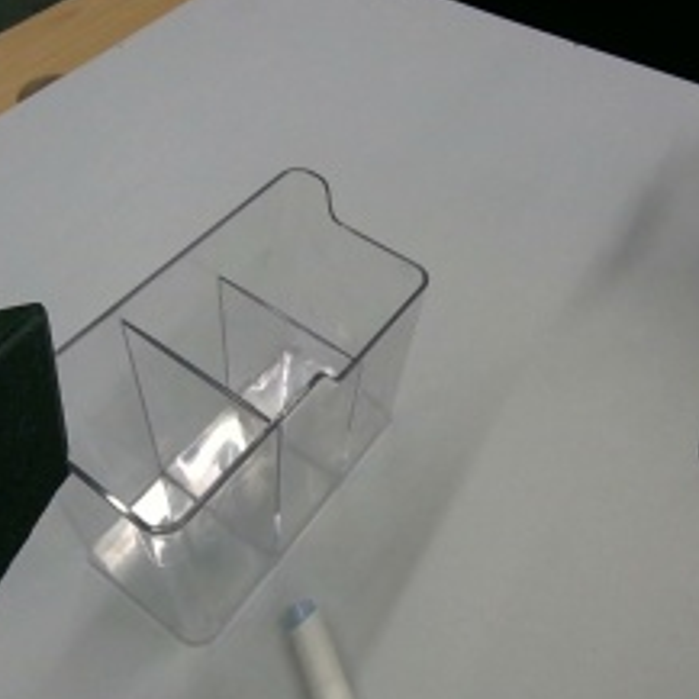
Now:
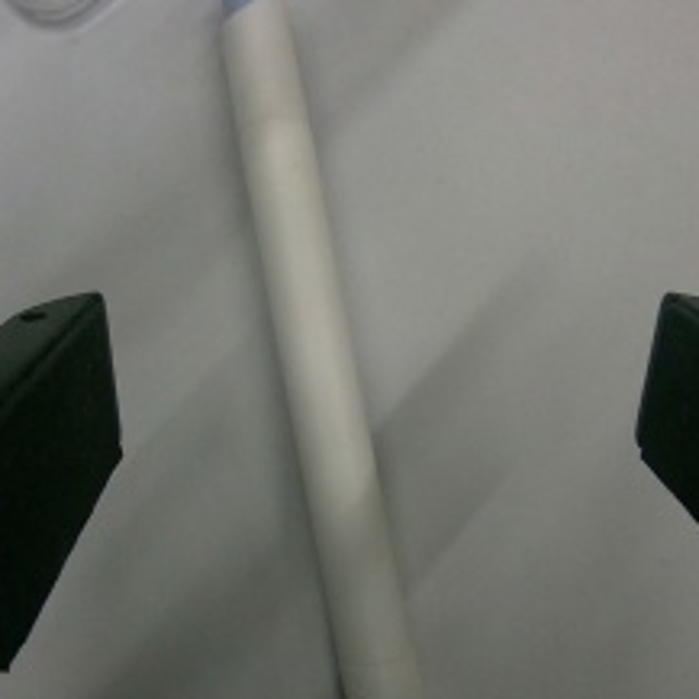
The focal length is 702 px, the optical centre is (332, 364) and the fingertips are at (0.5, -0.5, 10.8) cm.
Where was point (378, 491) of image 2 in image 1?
out of view
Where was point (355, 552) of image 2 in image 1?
out of view
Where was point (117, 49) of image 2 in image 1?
[236, 650]
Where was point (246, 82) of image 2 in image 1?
[310, 663]
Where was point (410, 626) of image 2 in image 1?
out of view
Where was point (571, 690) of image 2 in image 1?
out of view
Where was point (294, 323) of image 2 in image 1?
out of view
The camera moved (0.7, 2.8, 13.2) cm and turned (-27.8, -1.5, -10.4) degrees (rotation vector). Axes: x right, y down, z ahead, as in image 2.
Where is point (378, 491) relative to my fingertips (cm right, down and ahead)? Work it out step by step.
Same point in image 1: out of view, so can't triangulate
Depth ≈ 11.8 cm
Right of the camera = (x − centre x) × depth ÷ focal length = (378 − 332) × 11.8 ÷ 702 = 0.8 cm
Down from the camera = (y − centre y) × depth ÷ focal length = (491 − 364) × 11.8 ÷ 702 = 2.1 cm
From the fingertips = (right, down, depth) − fingertips = (0.8, 2.1, 11.8) − (0.5, -0.5, 10.8) = (0.3, 2.6, 1.0) cm
Between the fingers? no
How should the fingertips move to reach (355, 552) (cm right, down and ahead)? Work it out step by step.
Same point in image 1: out of view, so can't triangulate
Depth ≈ 11.5 cm
Right of the camera = (x − centre x) × depth ÷ focal length = (355 − 332) × 11.5 ÷ 702 = 0.4 cm
Down from the camera = (y − centre y) × depth ÷ focal length = (552 − 364) × 11.5 ÷ 702 = 3.1 cm
From the fingertips = (right, down, depth) − fingertips = (0.4, 3.1, 11.5) − (0.5, -0.5, 10.8) = (-0.1, 3.6, 0.7) cm
Between the fingers? no
